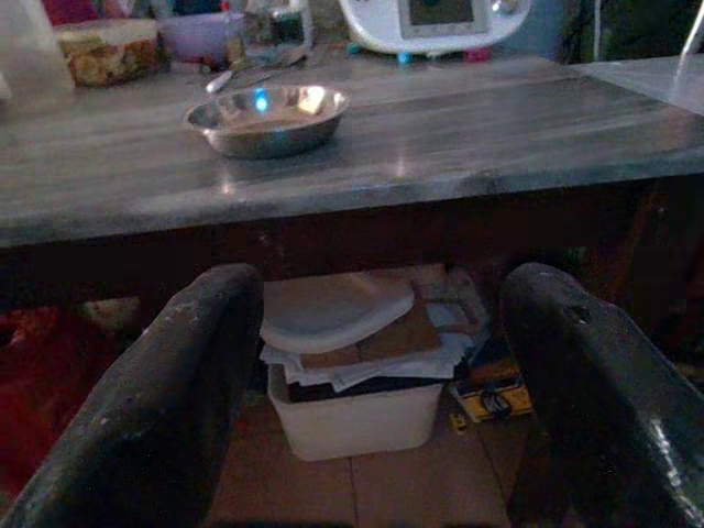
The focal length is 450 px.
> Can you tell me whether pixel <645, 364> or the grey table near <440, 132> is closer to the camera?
Pixel <645, 364>.
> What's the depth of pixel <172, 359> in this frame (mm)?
63 mm.
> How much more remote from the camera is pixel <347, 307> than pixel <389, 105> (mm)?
368 mm.
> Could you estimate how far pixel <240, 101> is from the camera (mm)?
421 mm.
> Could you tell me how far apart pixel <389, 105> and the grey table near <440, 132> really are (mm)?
103 mm.
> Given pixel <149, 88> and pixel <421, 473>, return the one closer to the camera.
Pixel <149, 88>.
